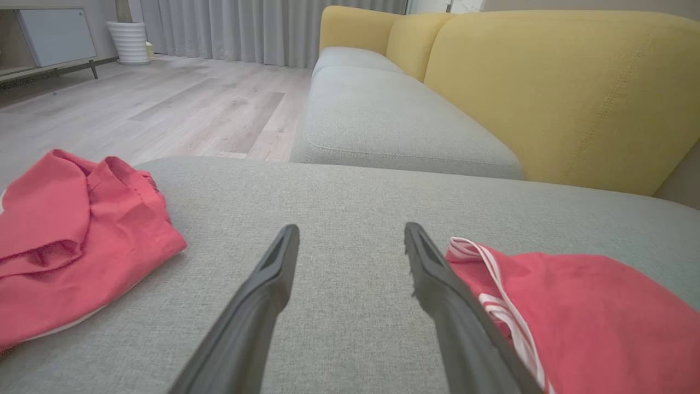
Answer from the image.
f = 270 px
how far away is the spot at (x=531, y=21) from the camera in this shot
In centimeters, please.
about 73.2 cm

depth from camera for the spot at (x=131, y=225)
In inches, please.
about 8.3 in

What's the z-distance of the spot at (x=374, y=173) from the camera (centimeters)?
about 42.1 cm

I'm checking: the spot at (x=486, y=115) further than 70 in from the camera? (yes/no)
no

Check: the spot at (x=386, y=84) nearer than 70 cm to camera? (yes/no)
no

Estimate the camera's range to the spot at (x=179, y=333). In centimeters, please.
about 17.8 cm

